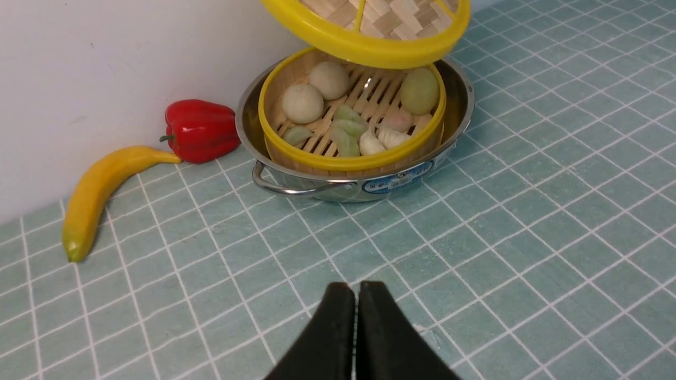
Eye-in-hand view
> What is the depth value of the spot at pixel [210, 167]?
Approx. 24.5 inches.
> how much behind the spot at pixel [454, 24] is the spot at pixel [514, 31]
Approx. 13.6 inches.
> Could you estimate how far the spot at pixel [202, 174] is from the camera?
Approx. 24.1 inches.
> From where the camera stands, is the spot at pixel [335, 319] or the spot at pixel [291, 26] closer?
The spot at pixel [335, 319].
> In three-dimensional space, how far apart are the spot at pixel [440, 322] and the spot at pixel [335, 319]?
Approx. 14.5 inches.
> I'd like the distance from the camera to the spot at pixel [440, 322].
Approx. 17.2 inches.
